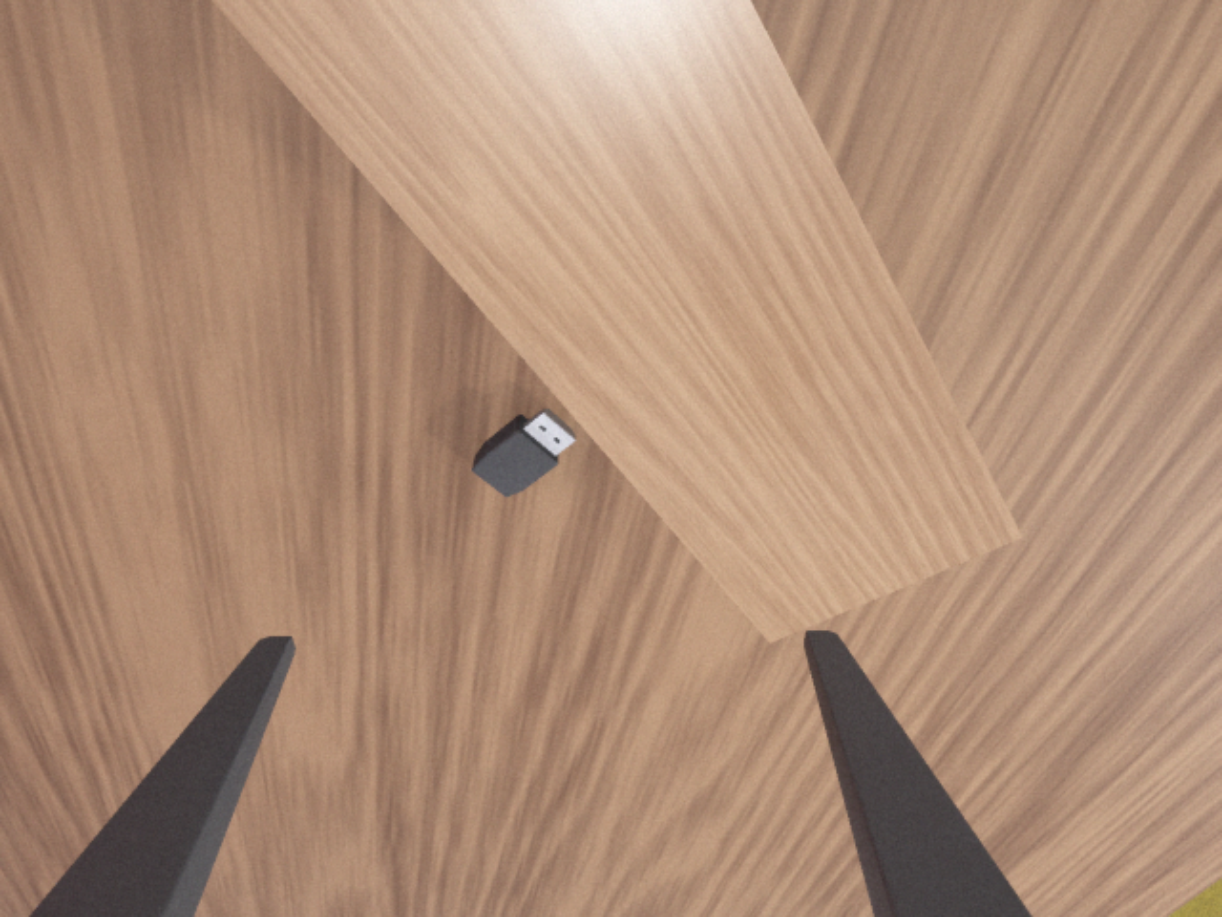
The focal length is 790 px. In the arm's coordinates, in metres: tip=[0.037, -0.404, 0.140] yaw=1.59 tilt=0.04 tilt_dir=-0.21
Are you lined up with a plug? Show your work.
Plug: at (522, 451)
Spot straight below the gripper: (573, 335)
Gap right in the image ≈ -0.017 m
Gap up in the image ≈ -0.035 m
Image right, in the arm's axes = (cos(yaw), sin(yaw)) = (cos(1.59), sin(1.59)) = (-0.019, 1.000)
Image up, in the arm's axes = (-sin(yaw), cos(yaw)) = (-1.000, -0.019)
Move = gap right × image right + gap up × image up = -0.017 × (-0.019, 1.000) + (-0.035) × (-1.000, -0.019) = (0.035, -0.016) m
Target = tip + move = (0.037, -0.404) + (0.035, -0.016) = (0.072, -0.420) m
Distance to move = √(0.035² + (-0.016)²) = 0.038 m
Lined up (within 0.02 m)? 0.038 ≥ 0.02, so no
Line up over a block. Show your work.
Block: at (665, 272)
Spot straight below the gripper: (573, 335)
Gap right in the image ≈ 0.020 m
Gap up in the image ≈ 0.058 m
Image right, in the arm's axes = (cos(yaw), sin(yaw)) = (cos(1.59), sin(1.59)) = (-0.019, 1.000)
Image up, in the arm's axes = (-sin(yaw), cos(yaw)) = (-1.000, -0.019)
Move = gap right × image right + gap up × image up = 0.020 × (-0.019, 1.000) + 0.058 × (-1.000, -0.019) = (-0.058, 0.019) m
Target = tip + move = (0.037, -0.404) + (-0.058, 0.019) = (-0.021, -0.385) m
Distance to move = √((-0.058)² + 0.019²) = 0.061 m
Lined up already (within 0.02 m)? 0.061 ≥ 0.02, so no
